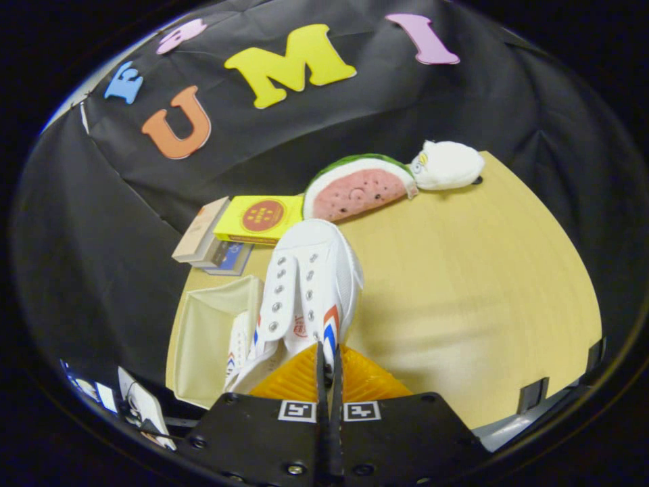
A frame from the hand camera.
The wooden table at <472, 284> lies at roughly 31.9 cm from the camera.
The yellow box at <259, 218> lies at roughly 61.1 cm from the camera.
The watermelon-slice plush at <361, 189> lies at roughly 49.4 cm from the camera.
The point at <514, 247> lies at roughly 31.9 cm from the camera.
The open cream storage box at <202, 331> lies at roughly 36.1 cm from the camera.
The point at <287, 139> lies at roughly 67.2 cm from the camera.
